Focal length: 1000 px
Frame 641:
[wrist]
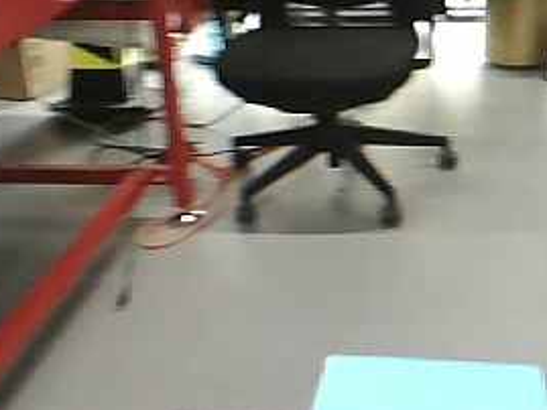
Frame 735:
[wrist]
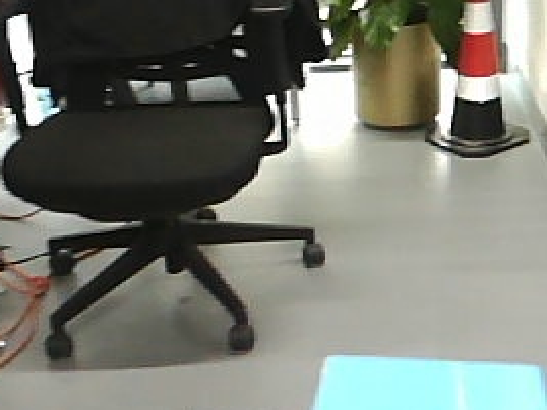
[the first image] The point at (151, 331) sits 2.29 m from the camera.
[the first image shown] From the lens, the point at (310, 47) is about 2.68 m away.
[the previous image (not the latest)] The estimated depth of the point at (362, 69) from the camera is 2.52 m.
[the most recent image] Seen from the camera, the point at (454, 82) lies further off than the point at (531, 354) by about 1.23 m.
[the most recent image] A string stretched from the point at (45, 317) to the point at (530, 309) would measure 1.02 m.
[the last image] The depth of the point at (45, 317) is 2.41 m.
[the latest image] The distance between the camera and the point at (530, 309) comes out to 2.25 m.
